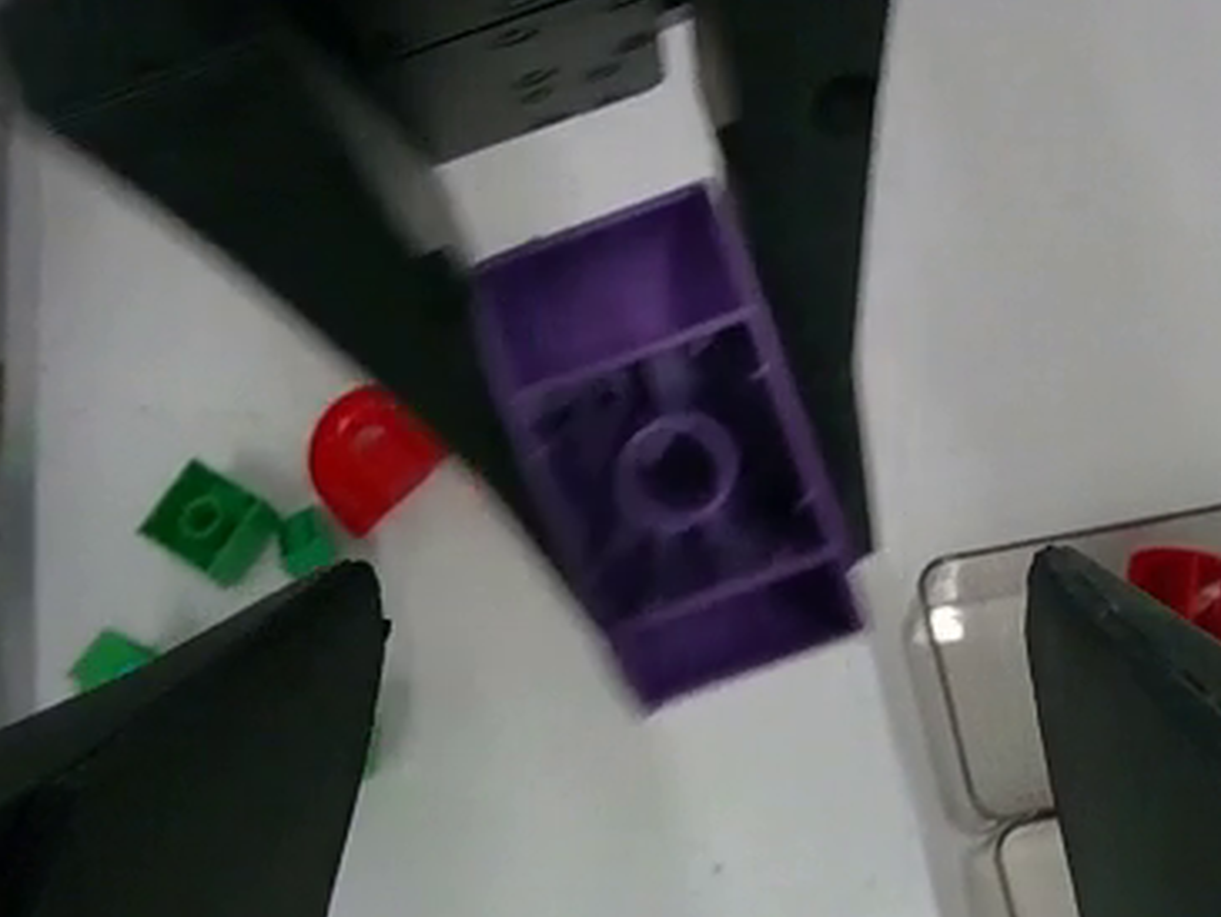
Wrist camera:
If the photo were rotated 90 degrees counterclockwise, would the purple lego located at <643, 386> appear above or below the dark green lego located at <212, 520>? Above
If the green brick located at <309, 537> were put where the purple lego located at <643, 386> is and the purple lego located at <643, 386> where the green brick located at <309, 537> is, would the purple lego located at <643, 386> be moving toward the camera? No
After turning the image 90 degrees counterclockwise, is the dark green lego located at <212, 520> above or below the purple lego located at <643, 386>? Below
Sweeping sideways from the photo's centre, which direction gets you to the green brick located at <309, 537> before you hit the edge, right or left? Left
